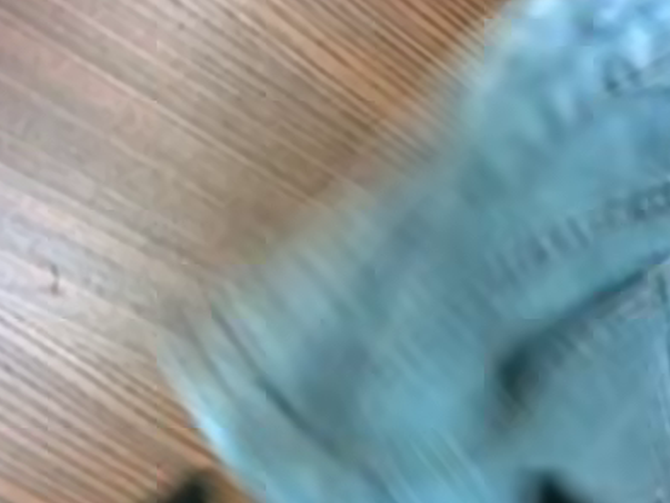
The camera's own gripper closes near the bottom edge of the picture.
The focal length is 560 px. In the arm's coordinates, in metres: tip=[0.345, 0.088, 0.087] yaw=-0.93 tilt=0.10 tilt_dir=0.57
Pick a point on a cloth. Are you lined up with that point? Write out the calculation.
Cloth: pixel (607, 307)
Spot straight below the gripper: (371, 295)
Gap right in the picture ≈ 0.082 m
Gap up in the picture ≈ -0.005 m
Picture right, in the arm's axes = (cos(yaw), sin(yaw)) = (cos(-0.93), sin(-0.93)) = (0.598, -0.802)
Picture up, in the arm's axes = (-sin(yaw), cos(yaw)) = (0.802, 0.598)
Move = gap right · picture right + gap up · picture up = 0.082 · (0.598, -0.802) + (-0.005) · (0.802, 0.598) = (0.045, -0.069) m
Goal = tip + move = (0.345, 0.088) + (0.045, -0.069) = (0.390, 0.019) m
Distance to move = √(0.045² + (-0.069)²) = 0.082 m
Lined up (within 0.02 m)? 0.082 ≥ 0.02, so no
